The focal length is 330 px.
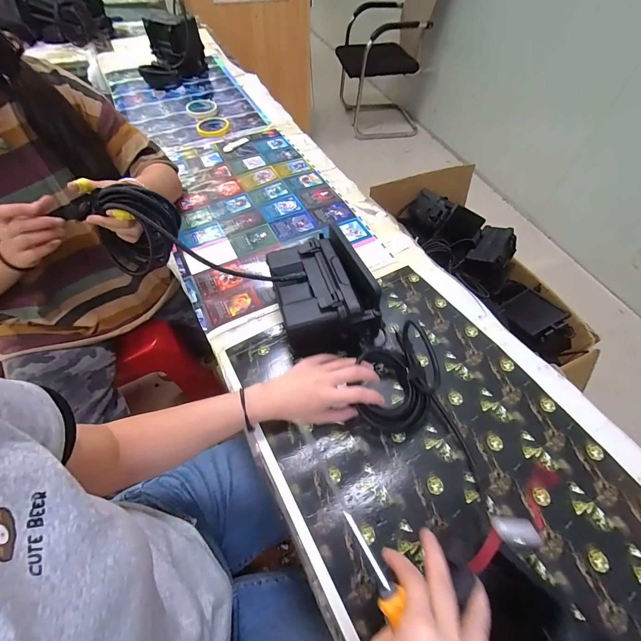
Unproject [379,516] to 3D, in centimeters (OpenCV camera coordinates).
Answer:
(7.0, 23.1, 38.6)

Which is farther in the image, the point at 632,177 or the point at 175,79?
the point at 632,177

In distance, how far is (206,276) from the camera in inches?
23.83

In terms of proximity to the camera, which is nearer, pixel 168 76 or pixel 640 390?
pixel 168 76

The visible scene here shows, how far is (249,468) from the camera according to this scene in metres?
0.566

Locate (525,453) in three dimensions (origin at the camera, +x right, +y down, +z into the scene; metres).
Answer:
(0.265, 0.173, 0.425)

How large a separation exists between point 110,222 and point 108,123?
30.8 centimetres

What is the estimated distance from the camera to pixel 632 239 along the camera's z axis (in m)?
1.528

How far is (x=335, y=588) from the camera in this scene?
13.75 inches

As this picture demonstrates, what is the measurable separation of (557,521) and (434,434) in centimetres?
15.7

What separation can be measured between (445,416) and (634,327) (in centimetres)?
156.6

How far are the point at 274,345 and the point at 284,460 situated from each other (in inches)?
6.99

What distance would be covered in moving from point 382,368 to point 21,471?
1.352ft

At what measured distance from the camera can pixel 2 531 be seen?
181 millimetres

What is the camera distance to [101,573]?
0.682 feet

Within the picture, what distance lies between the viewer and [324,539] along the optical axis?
1.233ft

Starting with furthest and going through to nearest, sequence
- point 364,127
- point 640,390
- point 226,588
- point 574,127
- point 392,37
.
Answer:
point 364,127, point 392,37, point 574,127, point 640,390, point 226,588

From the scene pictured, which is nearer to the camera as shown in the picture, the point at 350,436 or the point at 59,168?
the point at 350,436

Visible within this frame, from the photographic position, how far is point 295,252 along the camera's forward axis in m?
0.511

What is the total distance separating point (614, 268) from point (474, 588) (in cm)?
191.0

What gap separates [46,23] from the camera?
1240mm

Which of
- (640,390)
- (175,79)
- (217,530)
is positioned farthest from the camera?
(640,390)

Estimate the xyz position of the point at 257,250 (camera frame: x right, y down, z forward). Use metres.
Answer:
(-0.123, -0.138, 0.645)
